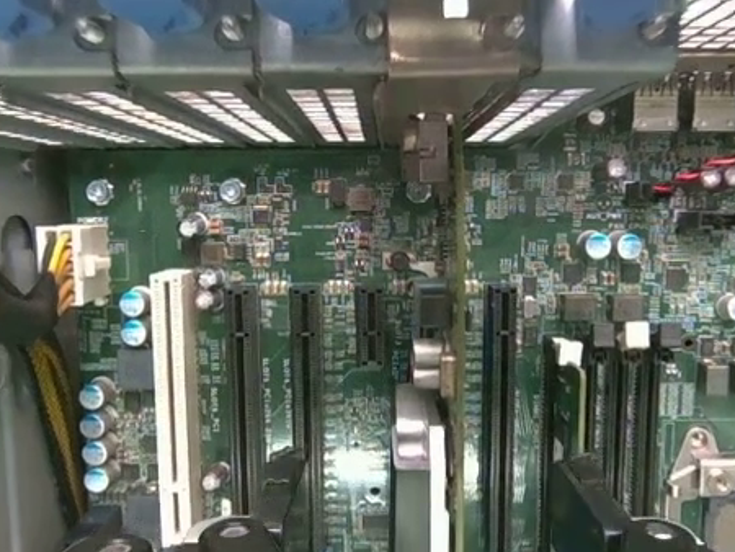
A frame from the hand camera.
Question: What's the camera's distance to the green motherboard located at <314, 237>?
Answer: Relative to the camera, the green motherboard located at <314, 237> sits at a depth of 20 cm.

Question: The gpu located at <435, 417> is how far from the camera?
Answer: The camera sees the gpu located at <435, 417> at a depth of 15 cm.

Question: distance the green motherboard located at <314, 237> and the gpu located at <435, 417>
Answer: The real-world distance between the green motherboard located at <314, 237> and the gpu located at <435, 417> is approximately 8 cm.

Question: Which object has the greater depth, the spot at <624, 420> or the spot at <144, 38>?
Answer: When the spot at <624, 420> and the spot at <144, 38> are compared by camera distance, the farther is the spot at <624, 420>.

Question: distance from camera to the spot at <138, 25>?
Answer: The distance between the lens and the spot at <138, 25> is 9 cm.

Question: From where this photo was taken, how far away is the spot at <685, 208>?
Answer: The spot at <685, 208> lies at roughly 20 cm from the camera.

Question: Quick one: how much further out is the spot at <206, 363> than the spot at <49, 90>?
Answer: The offset in depth of the spot at <206, 363> relative to the spot at <49, 90> is 10 cm.

